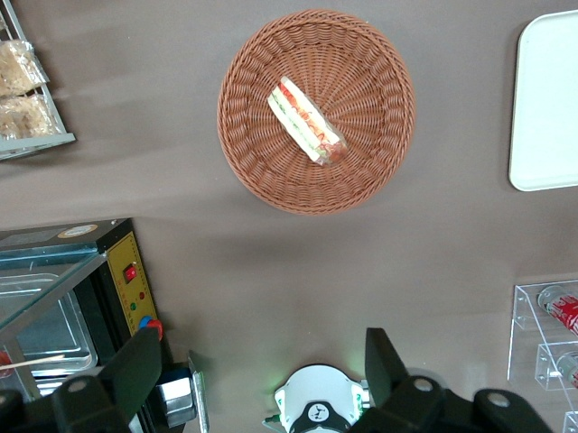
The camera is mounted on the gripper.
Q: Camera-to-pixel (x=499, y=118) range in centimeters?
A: 56.4 cm.
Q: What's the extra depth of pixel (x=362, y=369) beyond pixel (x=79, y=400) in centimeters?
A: 64.0 cm.
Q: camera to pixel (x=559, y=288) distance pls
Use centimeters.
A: 65.3 cm.
